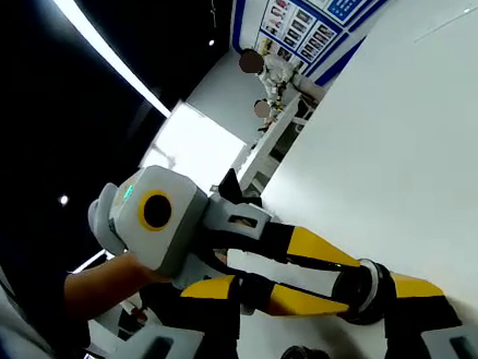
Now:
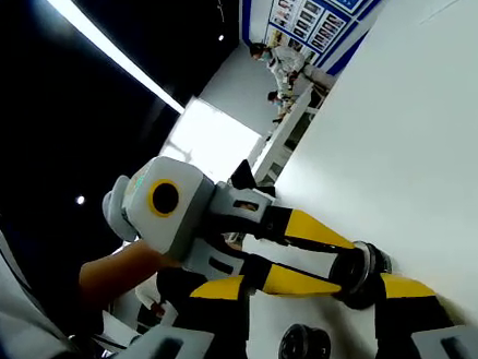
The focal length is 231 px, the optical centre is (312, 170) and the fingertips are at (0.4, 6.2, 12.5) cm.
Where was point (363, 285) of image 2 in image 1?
[372, 303]
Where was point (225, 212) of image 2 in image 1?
[219, 227]
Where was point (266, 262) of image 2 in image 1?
[268, 282]
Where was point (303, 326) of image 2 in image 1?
[303, 348]
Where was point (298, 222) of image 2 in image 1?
[301, 239]
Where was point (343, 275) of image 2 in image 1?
[349, 294]
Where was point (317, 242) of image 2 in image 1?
[321, 261]
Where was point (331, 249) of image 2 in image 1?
[336, 267]
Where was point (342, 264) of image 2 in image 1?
[346, 282]
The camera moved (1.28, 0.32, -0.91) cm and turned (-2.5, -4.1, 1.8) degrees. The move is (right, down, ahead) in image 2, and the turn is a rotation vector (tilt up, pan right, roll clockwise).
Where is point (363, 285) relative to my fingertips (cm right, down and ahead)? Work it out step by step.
Same point in image 1: (372, 303)
Lens distortion: too large to triangulate
Estimated depth ≈ 11.7 cm
Right of the camera ≈ 2.9 cm
Down from the camera ≈ 6.6 cm
Offset = (right, down, depth) - fingertips = (2.9, 6.6, 11.7) - (0.4, 6.2, 12.5) = (2.5, 0.4, -0.8) cm
Between the fingers? maybe
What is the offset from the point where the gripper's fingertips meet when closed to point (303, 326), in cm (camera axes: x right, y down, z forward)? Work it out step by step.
Same point in image 1: (303, 348)
Lens distortion: large, but it has little effect on this depth
With the camera's turn undone = (303, 348) rotated by (2.5, 4.1, -1.8) degrees = (325, 332)
Parallax in x = 325 - 303 = 22 px
Pixels from centre = 325 - 312 = 13 px
Depth = (focal length * move right - pixels from centre * move ahead) / parallax = (231 * 1.28 - 13 * (-0.91)) / 22 = (295.68 - (-11.83)) / 22 = 307.51 / 22 = 14.0 cm
Right of the camera ≈ -0.6 cm
Down from the camera ≈ 11.4 cm
Offset = (right, down, depth) - fingertips = (-0.6, 11.4, 14.0) - (0.4, 6.2, 12.5) = (-1.0, 5.2, 1.5) cm
Between the fingers? no
